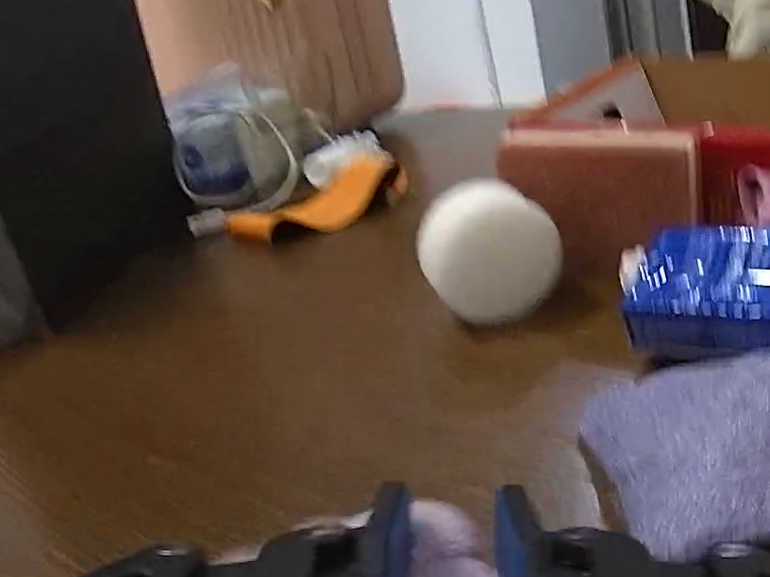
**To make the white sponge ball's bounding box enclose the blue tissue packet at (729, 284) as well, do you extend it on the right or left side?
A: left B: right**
B

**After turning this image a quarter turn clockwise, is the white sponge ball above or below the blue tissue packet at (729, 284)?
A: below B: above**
B

